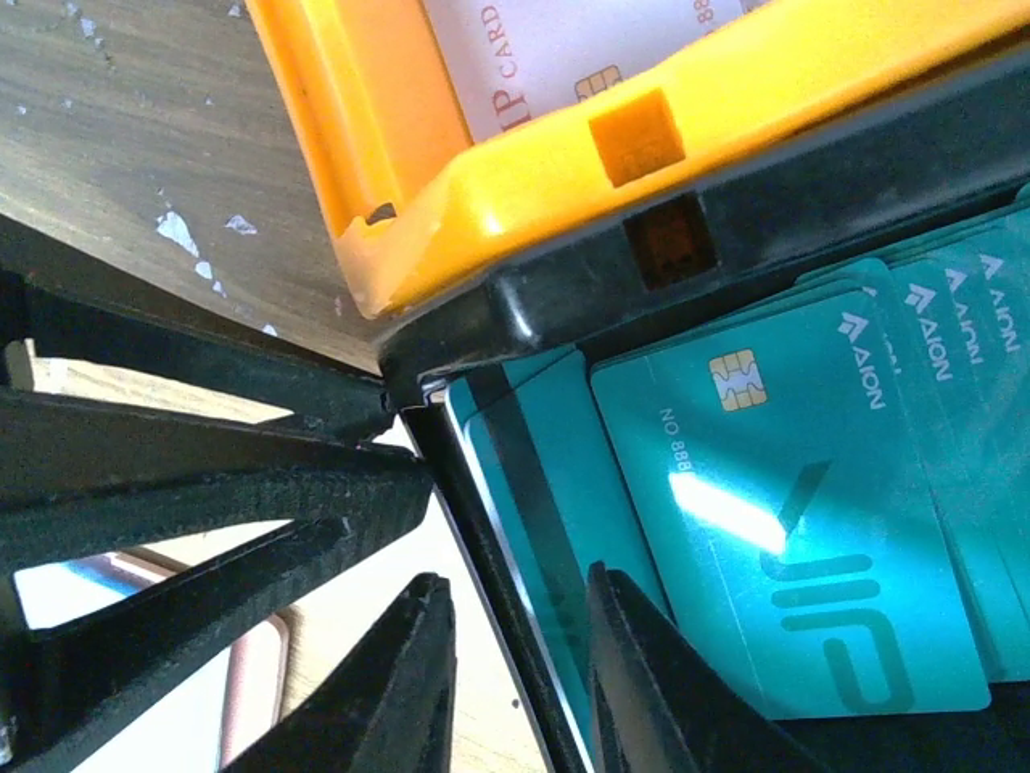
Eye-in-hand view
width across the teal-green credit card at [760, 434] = 0.051 meters.
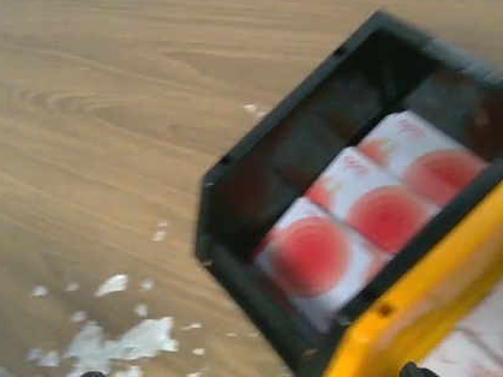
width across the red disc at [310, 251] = 0.050 meters.
